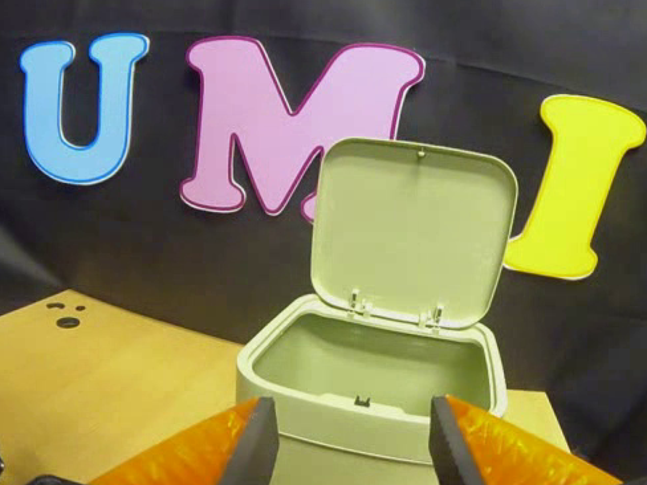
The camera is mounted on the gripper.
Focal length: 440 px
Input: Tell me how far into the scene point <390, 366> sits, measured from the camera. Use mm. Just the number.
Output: 454
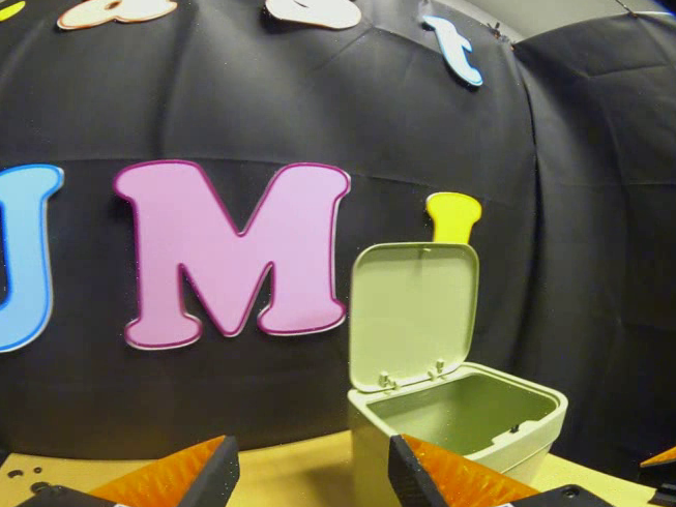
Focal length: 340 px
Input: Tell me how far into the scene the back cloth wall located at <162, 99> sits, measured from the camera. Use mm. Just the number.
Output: 395
